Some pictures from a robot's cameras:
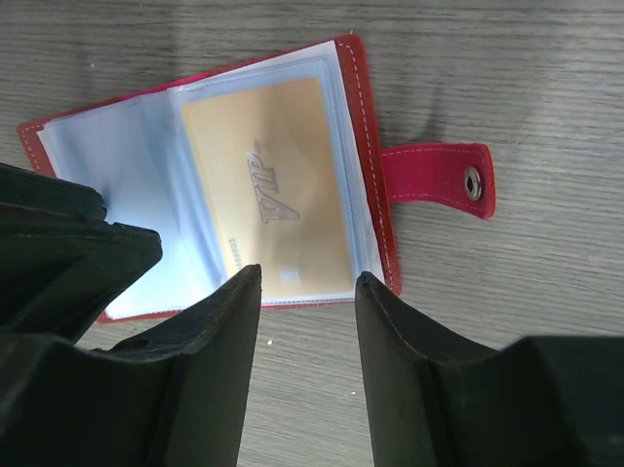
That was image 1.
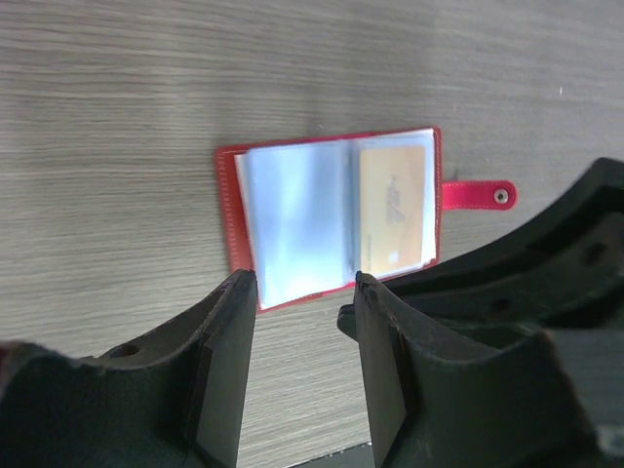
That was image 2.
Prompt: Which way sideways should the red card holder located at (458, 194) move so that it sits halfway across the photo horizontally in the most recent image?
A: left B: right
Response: A: left

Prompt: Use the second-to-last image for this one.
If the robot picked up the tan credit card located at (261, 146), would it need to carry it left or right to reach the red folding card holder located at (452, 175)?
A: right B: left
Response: A: right

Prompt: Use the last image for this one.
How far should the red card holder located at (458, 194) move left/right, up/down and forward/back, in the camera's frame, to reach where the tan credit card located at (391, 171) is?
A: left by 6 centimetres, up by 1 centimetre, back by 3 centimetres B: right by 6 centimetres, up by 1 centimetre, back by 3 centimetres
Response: A: left by 6 centimetres, up by 1 centimetre, back by 3 centimetres

